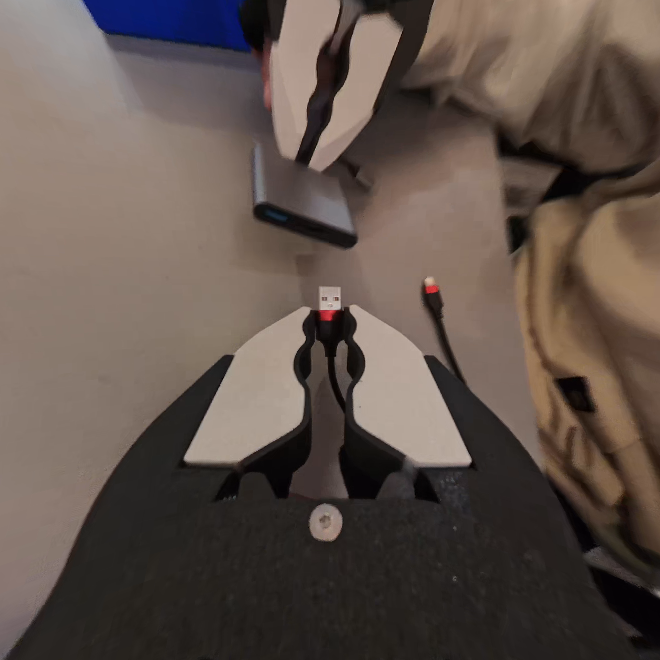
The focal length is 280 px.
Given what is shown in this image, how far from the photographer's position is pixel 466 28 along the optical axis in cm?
24.7

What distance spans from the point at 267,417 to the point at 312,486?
0.11 meters

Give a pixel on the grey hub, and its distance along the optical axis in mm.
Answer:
(304, 199), 143 mm

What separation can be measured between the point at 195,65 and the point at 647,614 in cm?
71.1

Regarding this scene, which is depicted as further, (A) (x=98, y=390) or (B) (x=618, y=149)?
(B) (x=618, y=149)

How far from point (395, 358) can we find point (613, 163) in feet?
1.37

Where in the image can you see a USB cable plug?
(329, 299)

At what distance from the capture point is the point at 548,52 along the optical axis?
10.23 inches

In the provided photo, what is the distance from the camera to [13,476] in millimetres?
150

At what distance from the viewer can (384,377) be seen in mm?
85

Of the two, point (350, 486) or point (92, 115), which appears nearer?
point (350, 486)

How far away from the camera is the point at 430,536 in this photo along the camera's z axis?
0.05m

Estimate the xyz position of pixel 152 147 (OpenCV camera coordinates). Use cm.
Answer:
(-15.6, -16.0, 24.3)

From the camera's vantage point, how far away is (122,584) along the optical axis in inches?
1.65

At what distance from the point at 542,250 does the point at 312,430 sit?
34.3 centimetres

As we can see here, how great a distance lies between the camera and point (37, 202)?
0.701 feet

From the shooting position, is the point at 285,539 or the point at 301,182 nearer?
the point at 285,539

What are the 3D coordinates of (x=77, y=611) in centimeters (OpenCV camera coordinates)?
(-3.9, 4.3, 4.2)

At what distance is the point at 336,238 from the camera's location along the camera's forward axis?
149 mm
